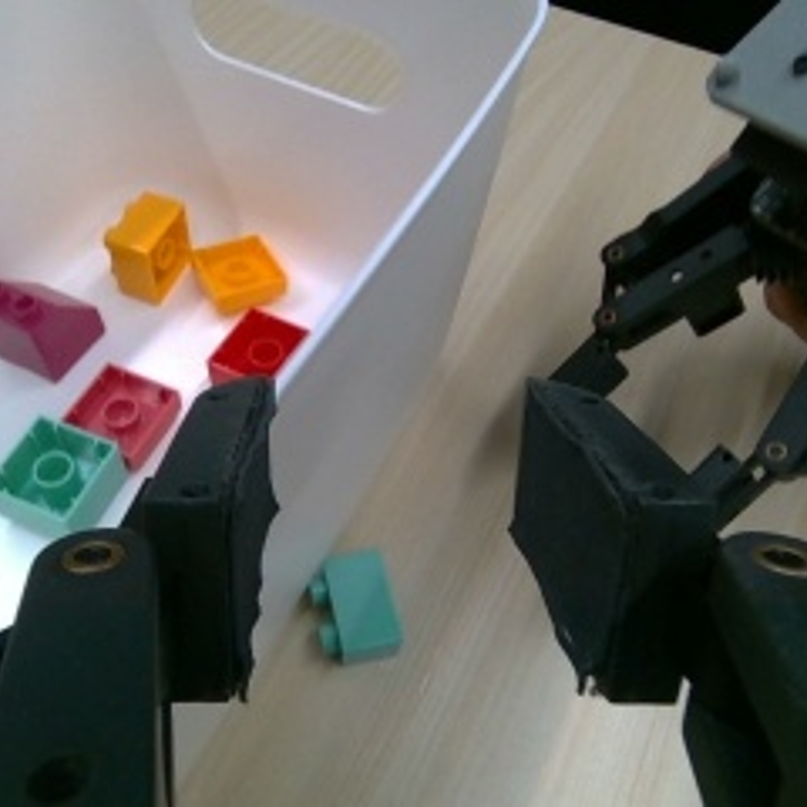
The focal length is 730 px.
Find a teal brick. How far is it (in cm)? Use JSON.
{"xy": [348, 590], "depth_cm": 23.1}
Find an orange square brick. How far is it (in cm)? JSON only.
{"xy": [233, 263], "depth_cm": 30.7}
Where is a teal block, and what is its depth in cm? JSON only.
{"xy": [55, 482], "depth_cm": 24.7}
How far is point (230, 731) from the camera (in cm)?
22.0
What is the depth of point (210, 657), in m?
0.079
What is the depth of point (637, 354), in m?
0.309
